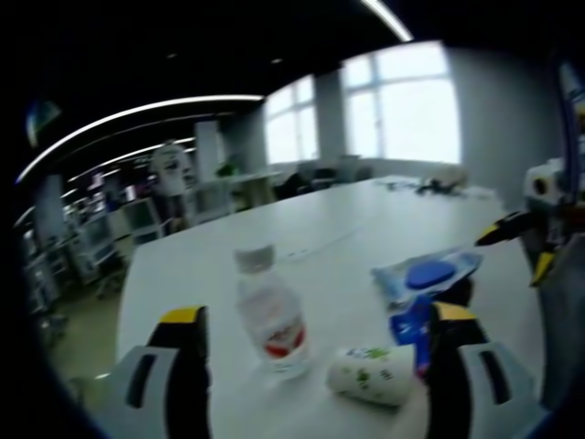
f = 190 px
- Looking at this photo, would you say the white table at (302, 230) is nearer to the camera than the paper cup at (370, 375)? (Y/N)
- N
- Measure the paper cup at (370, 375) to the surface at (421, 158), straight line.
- 258 centimetres
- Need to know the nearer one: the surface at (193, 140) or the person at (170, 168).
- The person at (170, 168)
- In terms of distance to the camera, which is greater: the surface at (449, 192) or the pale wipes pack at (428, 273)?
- The surface at (449, 192)
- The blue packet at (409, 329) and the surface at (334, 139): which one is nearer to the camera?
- The blue packet at (409, 329)
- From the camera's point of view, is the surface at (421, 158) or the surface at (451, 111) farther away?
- The surface at (421, 158)
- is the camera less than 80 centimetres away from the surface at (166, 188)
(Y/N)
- N
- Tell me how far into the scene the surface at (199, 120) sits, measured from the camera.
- 424 centimetres
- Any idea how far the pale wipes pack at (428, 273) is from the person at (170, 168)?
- 260 centimetres
